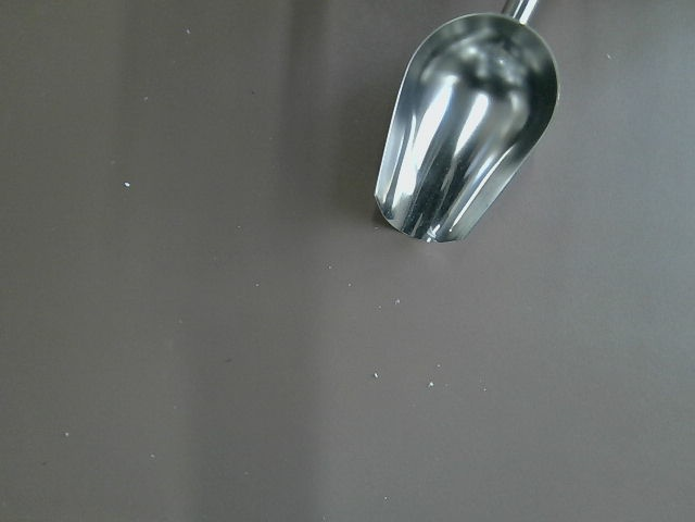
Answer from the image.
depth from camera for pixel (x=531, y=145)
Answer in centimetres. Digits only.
32.4

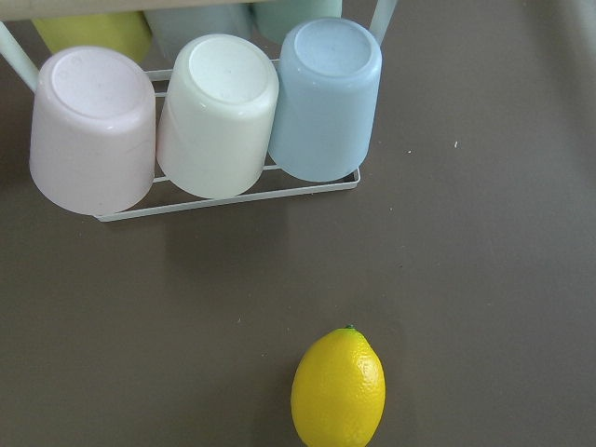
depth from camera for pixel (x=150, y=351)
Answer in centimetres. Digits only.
34.5

